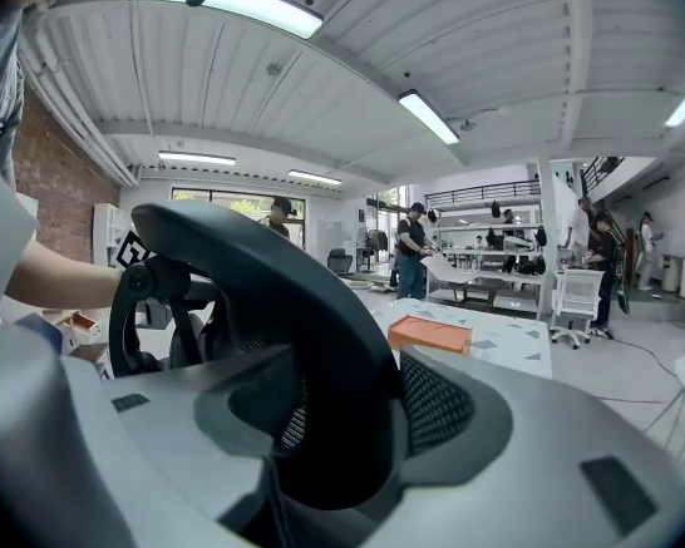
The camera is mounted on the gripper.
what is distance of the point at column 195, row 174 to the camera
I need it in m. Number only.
3.36
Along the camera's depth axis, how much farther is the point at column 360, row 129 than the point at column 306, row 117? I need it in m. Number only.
0.33
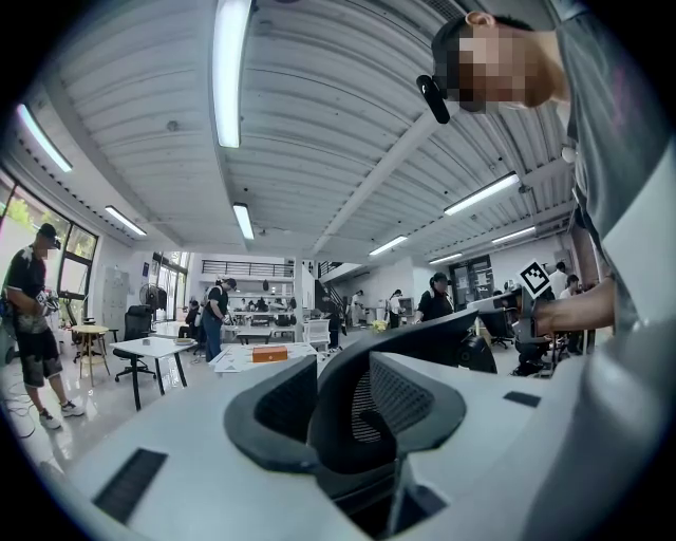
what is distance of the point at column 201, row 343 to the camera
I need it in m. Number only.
2.90
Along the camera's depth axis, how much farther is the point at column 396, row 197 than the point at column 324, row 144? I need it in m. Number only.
0.94
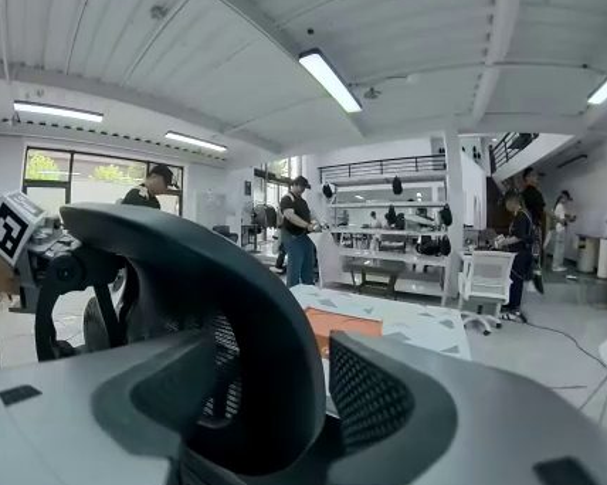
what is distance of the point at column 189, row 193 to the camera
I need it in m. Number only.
4.57
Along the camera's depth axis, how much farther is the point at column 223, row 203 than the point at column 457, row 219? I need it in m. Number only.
2.10
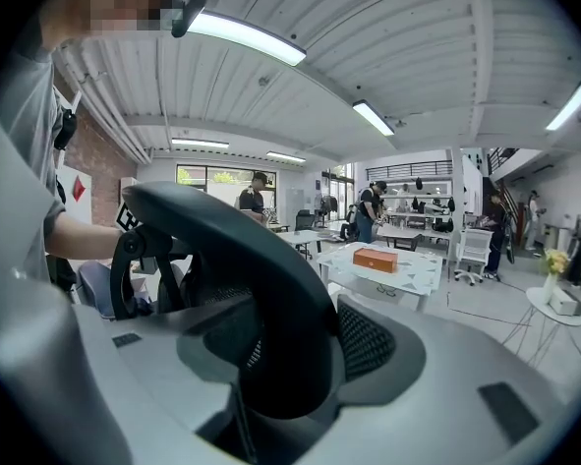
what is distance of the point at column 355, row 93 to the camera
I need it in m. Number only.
1.57
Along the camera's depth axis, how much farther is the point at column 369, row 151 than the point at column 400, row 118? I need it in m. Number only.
1.87
